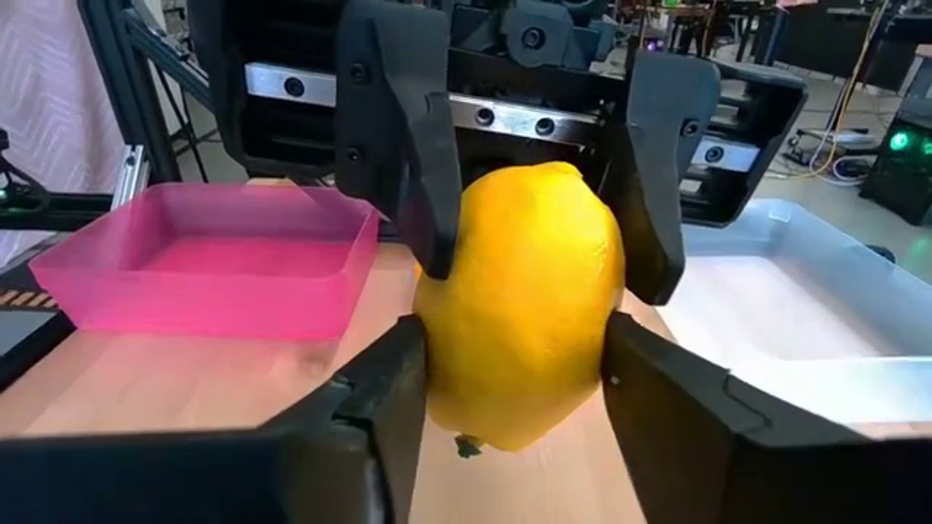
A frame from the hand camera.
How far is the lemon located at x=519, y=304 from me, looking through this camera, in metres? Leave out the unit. 0.092
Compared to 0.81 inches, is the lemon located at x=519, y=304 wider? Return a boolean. True
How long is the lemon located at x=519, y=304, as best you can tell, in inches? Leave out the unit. 2.4
